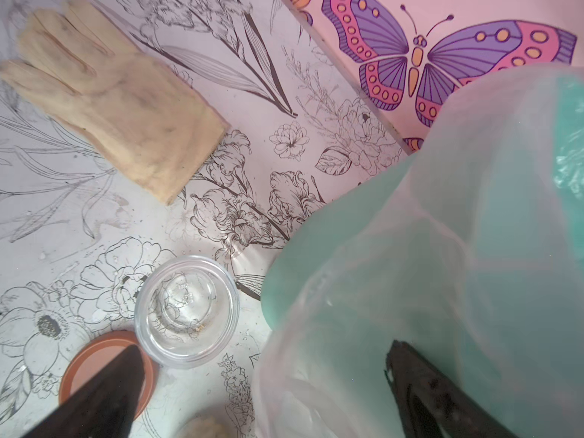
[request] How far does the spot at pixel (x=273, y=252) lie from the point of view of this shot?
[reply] 341 mm, roughly.
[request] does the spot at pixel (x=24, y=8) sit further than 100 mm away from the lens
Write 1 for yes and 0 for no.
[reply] 1
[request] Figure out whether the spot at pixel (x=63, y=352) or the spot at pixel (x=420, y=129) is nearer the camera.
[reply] I'd say the spot at pixel (x=63, y=352).
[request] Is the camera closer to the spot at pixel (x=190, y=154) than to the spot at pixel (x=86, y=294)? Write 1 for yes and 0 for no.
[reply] 0
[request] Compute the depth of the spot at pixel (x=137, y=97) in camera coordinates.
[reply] Somewhere near 291 mm.
